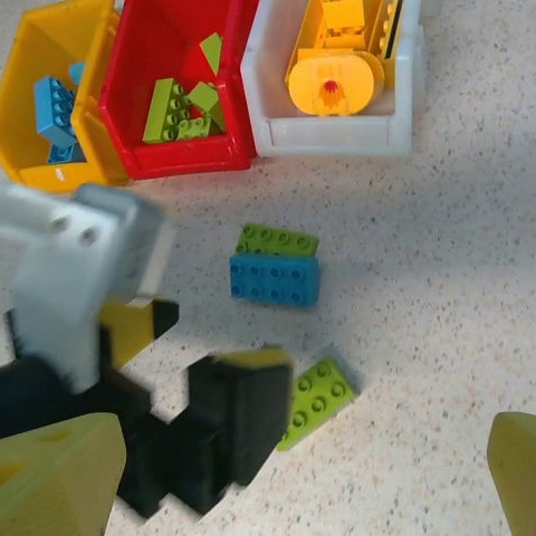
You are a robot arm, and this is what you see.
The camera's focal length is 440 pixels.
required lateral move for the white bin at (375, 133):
right
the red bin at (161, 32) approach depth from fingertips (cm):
39.9
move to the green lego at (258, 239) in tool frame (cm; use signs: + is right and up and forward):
-3.4, -5.7, 25.3
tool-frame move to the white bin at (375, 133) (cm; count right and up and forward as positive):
5.1, 2.5, 24.7
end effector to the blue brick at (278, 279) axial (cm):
20.7
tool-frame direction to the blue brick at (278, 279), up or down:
down
